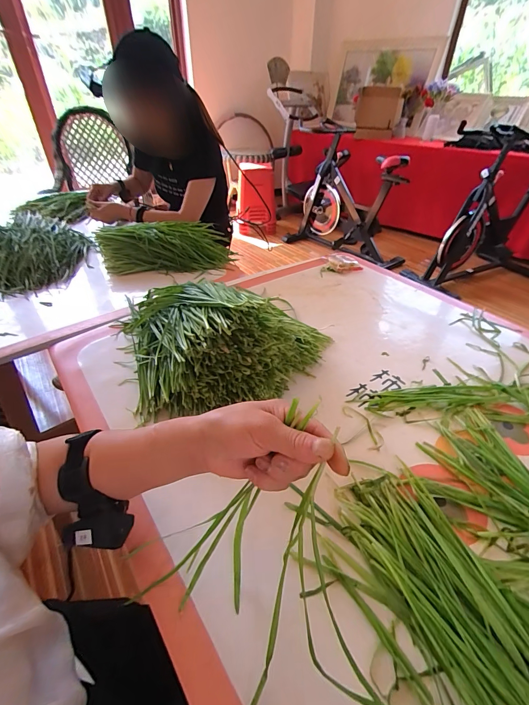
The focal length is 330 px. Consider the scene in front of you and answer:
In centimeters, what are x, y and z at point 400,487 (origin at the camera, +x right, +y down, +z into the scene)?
(16.3, 16.2, 39.7)

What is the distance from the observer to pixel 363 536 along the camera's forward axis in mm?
347

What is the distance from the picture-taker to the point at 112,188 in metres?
1.198

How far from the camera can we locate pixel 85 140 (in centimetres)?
190.9

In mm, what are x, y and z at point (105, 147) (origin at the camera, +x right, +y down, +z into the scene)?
(-935, -1208, 1948)

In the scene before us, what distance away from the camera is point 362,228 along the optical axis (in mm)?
2592

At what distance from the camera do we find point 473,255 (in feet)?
7.947

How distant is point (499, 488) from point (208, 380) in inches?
15.05

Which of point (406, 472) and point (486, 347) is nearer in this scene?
point (406, 472)

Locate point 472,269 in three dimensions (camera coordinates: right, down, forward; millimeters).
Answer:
(1530, -611, 2440)

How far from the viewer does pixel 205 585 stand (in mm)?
320

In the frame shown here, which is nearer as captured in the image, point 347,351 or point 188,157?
point 347,351

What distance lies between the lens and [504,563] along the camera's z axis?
33.3 centimetres

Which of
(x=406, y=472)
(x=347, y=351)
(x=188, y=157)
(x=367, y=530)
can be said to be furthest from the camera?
(x=188, y=157)

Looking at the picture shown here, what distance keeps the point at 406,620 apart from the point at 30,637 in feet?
1.016

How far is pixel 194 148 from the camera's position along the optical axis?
1.102m

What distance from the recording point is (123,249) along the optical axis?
0.836 metres

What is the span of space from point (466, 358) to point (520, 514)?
0.299m

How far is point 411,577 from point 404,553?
21mm

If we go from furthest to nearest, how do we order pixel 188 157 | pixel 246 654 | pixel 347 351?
1. pixel 188 157
2. pixel 347 351
3. pixel 246 654

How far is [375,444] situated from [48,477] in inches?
15.28

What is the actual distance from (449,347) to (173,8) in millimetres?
2685

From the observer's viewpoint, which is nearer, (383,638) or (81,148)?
(383,638)
